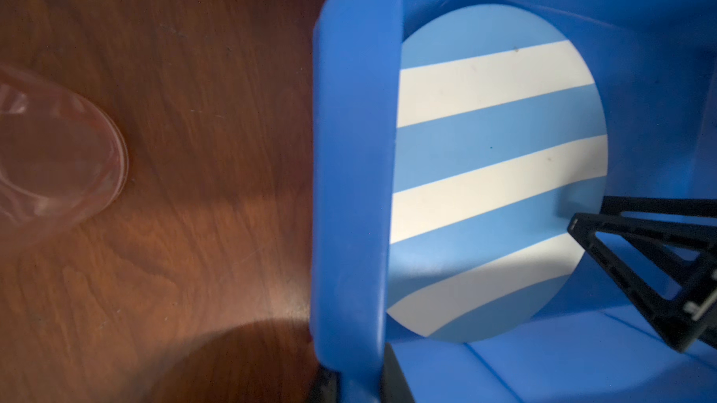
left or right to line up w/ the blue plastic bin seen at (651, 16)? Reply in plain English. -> Aligning the TCP with the blue plastic bin requires a shift to the right.
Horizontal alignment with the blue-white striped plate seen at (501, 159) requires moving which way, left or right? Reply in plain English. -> To center on the blue-white striped plate, the arm must translate right.
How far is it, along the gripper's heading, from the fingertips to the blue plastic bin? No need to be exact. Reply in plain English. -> The forward distance from the fingertips along the gripper's axis to the blue plastic bin is 0.15 meters.
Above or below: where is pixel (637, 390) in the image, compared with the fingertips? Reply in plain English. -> Pixel (637, 390) appears below the fingertips in the image.
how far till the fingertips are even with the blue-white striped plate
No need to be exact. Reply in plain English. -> Only counting the approach direction, the blue-white striped plate is forward of the fingertip plane by 0.11 meters.
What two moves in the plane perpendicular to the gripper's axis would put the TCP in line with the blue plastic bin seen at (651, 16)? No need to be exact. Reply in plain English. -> The alignment correction needed for the blue plastic bin seen at (651, 16) in the gripper's frame is 0.20 meters to the right and 0.11 meters up.
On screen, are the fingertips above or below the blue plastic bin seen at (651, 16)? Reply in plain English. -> In the frame, the fingertips are below the blue plastic bin seen at (651, 16).
